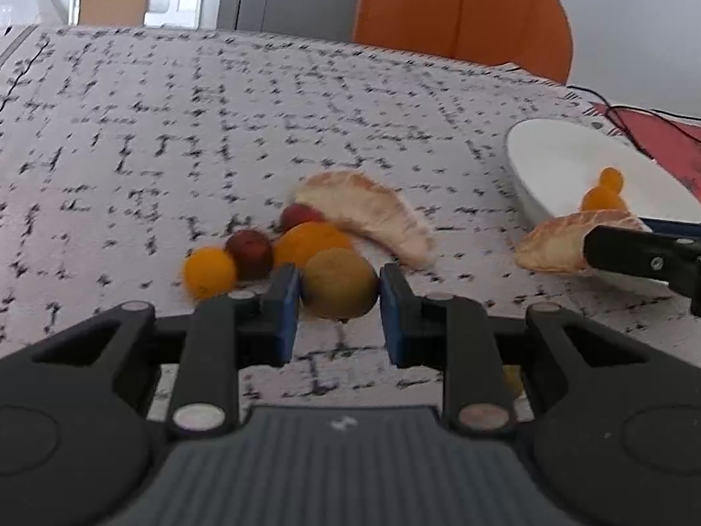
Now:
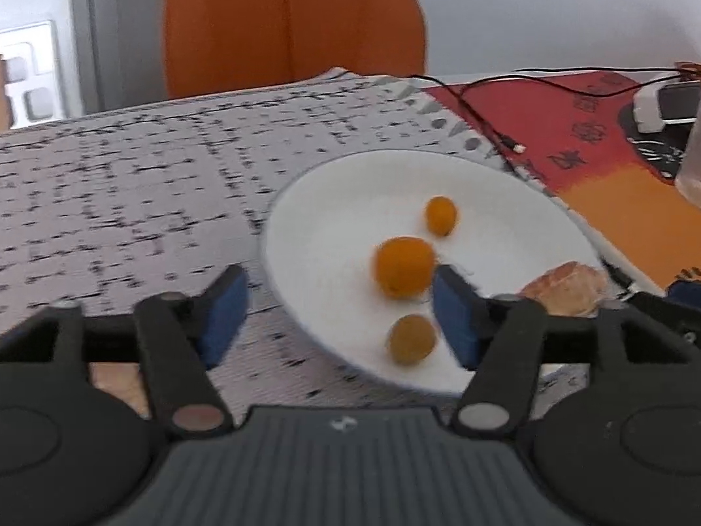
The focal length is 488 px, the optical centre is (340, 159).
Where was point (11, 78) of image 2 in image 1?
[151, 8]
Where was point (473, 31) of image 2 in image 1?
[603, 71]
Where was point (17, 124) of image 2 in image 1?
hidden
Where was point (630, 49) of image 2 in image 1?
out of view
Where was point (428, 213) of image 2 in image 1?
[602, 178]
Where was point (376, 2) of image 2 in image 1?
[536, 20]
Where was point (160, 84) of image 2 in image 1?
hidden
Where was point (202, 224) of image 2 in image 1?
[435, 140]
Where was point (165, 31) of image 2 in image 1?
out of view
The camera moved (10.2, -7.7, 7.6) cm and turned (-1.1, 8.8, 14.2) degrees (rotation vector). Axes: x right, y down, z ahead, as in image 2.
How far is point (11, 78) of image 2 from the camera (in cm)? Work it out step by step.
Match in image 1: (151, 8)
Lens distortion: too large to triangulate
Depth ≈ 133.6 cm
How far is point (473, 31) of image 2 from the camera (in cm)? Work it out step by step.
Match in image 1: (603, 71)
Lens distortion: too large to triangulate
Depth ≈ 112.1 cm
